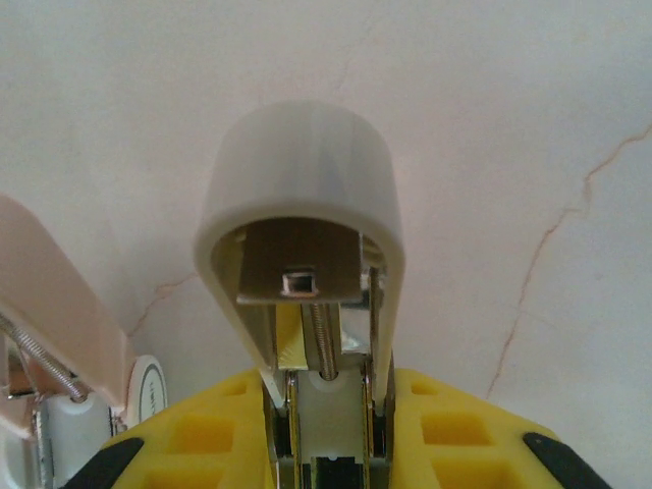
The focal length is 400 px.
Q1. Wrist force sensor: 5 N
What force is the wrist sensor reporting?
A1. 5 N

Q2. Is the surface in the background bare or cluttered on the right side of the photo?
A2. It is bare, with only a reddish vein-like line running across it.

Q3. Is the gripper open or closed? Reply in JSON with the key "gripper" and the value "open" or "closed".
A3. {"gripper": "open"}

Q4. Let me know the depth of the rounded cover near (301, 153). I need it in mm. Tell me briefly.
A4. Looking through the camera, the rounded cover near (301, 153) is about 52 millimeters away.

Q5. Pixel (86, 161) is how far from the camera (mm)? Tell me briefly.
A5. From where the picture was taken, pixel (86, 161) is about 109 millimeters away.

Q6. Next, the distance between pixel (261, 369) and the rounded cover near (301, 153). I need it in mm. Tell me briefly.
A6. As the crow flies, pixel (261, 369) to the rounded cover near (301, 153) is 40 millimeters.

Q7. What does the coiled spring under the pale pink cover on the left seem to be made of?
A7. Shiny metal

